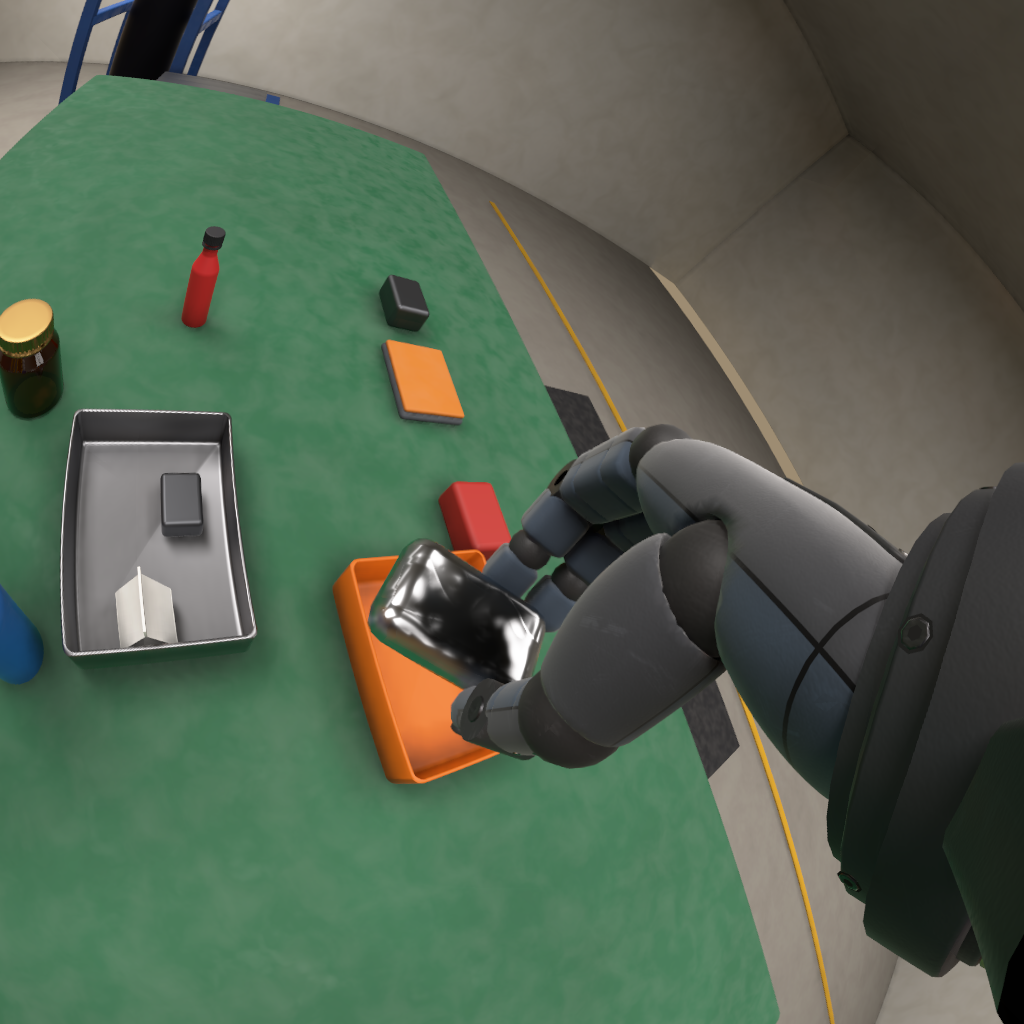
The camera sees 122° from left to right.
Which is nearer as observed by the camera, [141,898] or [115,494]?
[141,898]

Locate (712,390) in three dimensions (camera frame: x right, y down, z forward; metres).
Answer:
(2.239, -1.357, 4.914)

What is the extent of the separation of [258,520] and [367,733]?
0.743ft

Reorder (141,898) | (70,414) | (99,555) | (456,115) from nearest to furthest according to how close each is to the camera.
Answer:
(141,898)
(99,555)
(70,414)
(456,115)

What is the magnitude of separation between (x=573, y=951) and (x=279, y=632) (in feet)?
1.51

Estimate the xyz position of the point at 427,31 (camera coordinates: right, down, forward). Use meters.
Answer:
(-0.755, -4.295, 2.687)

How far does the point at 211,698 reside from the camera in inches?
12.50

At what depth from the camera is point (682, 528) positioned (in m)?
0.08

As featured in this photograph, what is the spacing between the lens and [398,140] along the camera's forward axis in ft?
11.61

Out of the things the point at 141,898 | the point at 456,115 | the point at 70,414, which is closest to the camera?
the point at 141,898

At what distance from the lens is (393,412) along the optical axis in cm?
60.2

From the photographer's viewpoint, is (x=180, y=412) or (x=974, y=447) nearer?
(x=180, y=412)

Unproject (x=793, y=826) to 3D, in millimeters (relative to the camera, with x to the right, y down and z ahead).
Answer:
(1686, 1883, 2084)

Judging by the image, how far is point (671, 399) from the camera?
3833mm

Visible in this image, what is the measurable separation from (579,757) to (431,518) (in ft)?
1.60

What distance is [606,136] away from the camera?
4296 millimetres

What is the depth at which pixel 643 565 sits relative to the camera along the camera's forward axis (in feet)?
0.24

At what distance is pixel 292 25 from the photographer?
7.209 feet

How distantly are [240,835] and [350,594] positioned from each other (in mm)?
232

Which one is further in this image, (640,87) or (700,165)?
(700,165)

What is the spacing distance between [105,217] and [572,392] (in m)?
2.52

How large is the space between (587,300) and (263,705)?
4.13 meters

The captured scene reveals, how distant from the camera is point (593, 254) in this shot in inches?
193.31
